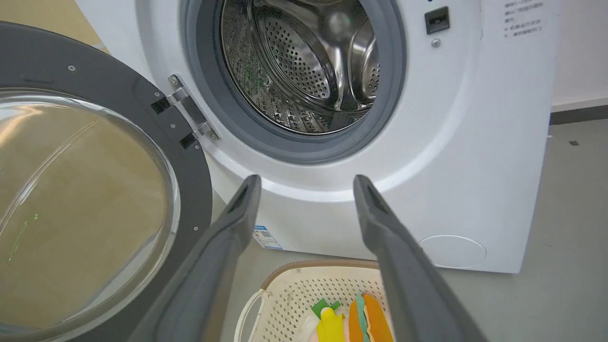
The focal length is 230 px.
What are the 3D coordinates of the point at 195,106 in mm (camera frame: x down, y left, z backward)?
(-119, 201, -435)

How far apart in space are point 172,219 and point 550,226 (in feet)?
2.512

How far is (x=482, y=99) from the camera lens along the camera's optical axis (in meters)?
0.251

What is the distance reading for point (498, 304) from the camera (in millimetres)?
408

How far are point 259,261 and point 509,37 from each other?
750 millimetres

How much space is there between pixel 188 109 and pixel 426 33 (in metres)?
0.401

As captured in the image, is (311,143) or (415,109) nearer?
(415,109)

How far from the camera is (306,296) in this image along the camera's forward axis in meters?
0.508

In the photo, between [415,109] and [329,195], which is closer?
[415,109]

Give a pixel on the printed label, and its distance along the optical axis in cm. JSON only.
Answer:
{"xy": [524, 19], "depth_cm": 19.5}

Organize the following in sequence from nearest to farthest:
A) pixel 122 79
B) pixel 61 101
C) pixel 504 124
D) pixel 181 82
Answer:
pixel 504 124 < pixel 61 101 < pixel 122 79 < pixel 181 82

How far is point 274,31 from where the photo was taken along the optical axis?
66.2 cm

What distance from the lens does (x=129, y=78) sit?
359 mm

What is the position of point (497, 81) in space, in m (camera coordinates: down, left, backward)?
(-0.092, -0.202, -0.235)

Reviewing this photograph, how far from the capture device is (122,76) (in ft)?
1.152

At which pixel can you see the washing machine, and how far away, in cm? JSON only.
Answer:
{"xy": [475, 166], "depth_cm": 30.3}

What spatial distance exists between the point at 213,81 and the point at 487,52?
393mm

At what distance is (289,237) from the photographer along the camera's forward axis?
61.4cm

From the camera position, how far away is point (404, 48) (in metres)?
0.264
